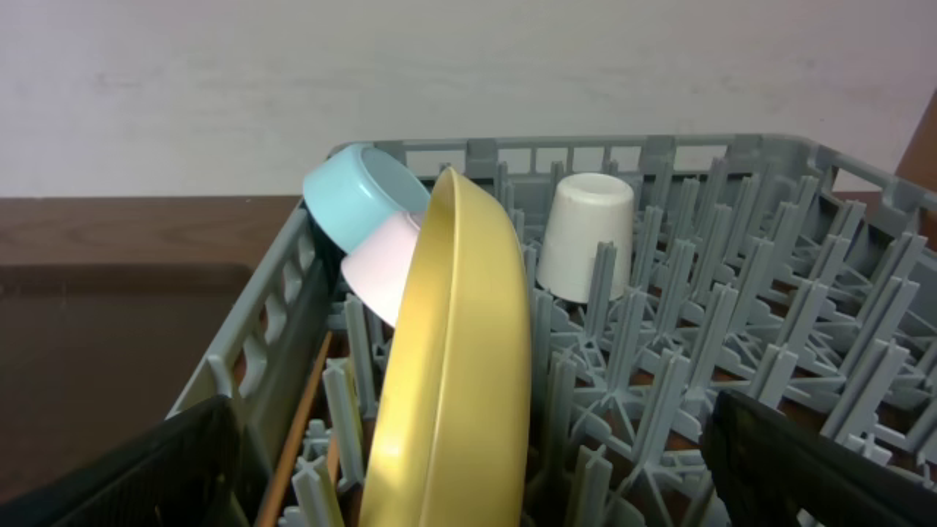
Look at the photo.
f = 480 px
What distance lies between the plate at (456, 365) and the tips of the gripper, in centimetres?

I estimate 1.9 cm.

